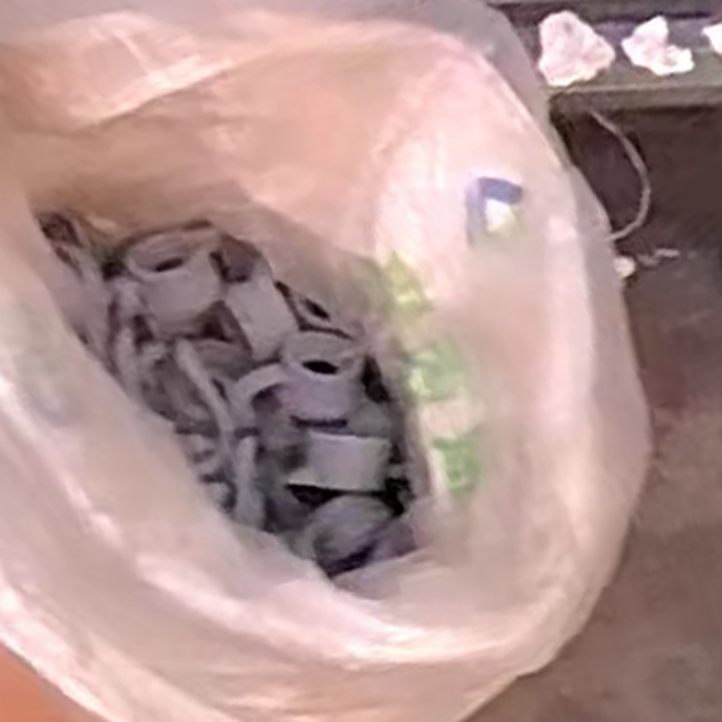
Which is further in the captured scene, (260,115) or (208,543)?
(260,115)

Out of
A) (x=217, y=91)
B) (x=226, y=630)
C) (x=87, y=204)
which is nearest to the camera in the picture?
(x=226, y=630)

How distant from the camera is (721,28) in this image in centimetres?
170.6

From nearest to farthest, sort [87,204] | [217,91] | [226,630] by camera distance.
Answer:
1. [226,630]
2. [217,91]
3. [87,204]

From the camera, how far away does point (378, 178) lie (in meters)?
1.508

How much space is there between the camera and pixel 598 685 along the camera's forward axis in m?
1.547

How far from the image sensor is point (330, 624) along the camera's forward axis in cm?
106.1

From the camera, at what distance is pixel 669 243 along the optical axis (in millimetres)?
2011

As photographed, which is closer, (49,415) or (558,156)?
(49,415)

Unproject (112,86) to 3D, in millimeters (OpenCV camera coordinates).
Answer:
(-228, -251, 1400)

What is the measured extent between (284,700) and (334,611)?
0.426 ft

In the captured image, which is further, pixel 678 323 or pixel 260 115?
pixel 678 323

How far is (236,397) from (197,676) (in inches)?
18.66

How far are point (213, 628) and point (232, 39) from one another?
614 mm

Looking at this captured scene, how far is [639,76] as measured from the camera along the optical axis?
1.701m

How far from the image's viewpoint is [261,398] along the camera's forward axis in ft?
5.170

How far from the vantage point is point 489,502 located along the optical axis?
137.0 centimetres

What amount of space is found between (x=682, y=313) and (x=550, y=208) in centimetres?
53.7

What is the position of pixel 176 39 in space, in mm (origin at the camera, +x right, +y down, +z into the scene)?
(-169, -295, 1404)

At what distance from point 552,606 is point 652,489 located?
1.934 ft

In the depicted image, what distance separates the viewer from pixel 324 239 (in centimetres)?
159.1

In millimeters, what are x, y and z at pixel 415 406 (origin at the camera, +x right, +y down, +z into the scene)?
(54, 45, 1466)

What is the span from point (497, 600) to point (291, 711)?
7.47 inches
